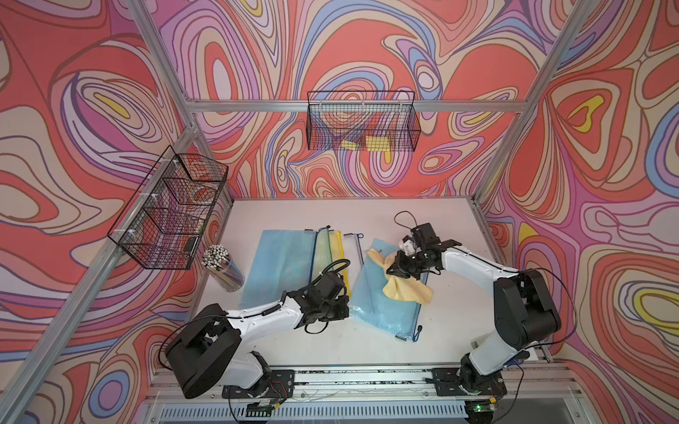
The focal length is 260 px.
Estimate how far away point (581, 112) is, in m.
0.723
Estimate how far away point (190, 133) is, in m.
0.924
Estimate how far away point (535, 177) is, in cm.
89.3
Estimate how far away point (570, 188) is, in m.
0.756
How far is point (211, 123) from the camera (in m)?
0.975
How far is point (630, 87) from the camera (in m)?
0.597
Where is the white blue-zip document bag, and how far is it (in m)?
(353, 244), 1.068 m
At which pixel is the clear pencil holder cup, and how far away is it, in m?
(217, 259), 0.809 m
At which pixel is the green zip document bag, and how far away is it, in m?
(322, 257), 1.012 m
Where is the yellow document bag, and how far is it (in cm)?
(336, 245), 105.2 cm
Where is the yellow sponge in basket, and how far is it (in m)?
(379, 141), 0.930 m
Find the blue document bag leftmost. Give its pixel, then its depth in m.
(281, 263), 1.013 m
